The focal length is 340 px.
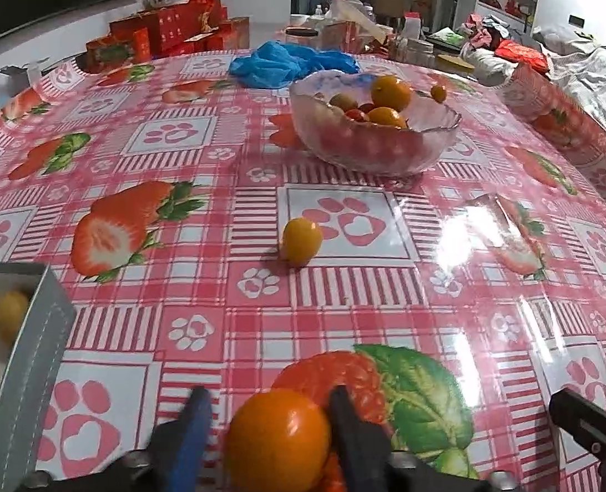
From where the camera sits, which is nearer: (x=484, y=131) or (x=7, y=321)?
(x=7, y=321)

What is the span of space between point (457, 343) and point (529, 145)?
0.35m

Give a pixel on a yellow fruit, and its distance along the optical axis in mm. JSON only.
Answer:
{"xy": [10, 312], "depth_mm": 109}

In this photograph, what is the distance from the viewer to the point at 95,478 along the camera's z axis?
54 mm

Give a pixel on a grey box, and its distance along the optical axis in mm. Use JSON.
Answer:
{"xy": [39, 371], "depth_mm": 100}

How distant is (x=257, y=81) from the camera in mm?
357

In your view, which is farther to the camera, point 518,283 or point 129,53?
point 129,53

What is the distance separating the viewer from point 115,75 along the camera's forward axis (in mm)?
429

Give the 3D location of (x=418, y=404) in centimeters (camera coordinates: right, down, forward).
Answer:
(4.8, 6.2, 12.2)

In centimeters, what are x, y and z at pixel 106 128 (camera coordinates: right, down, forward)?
(-18.9, -12.6, 28.8)

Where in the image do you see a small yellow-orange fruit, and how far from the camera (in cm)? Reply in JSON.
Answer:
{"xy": [301, 240], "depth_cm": 16.3}

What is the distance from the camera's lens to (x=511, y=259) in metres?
0.19

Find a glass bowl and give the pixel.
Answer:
[377,148]

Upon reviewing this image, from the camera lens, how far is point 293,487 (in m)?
0.08

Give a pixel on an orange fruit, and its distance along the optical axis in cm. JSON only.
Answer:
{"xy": [278, 443], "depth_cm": 7.9}

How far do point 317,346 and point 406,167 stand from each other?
13.9cm

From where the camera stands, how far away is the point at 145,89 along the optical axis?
1.226ft

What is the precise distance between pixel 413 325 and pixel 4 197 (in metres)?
0.32

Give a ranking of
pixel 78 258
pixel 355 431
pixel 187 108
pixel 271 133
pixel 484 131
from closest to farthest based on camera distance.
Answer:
pixel 355 431 → pixel 78 258 → pixel 271 133 → pixel 187 108 → pixel 484 131

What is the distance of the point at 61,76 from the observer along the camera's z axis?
394mm

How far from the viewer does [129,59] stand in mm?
1506

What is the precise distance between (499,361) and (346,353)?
0.08 meters
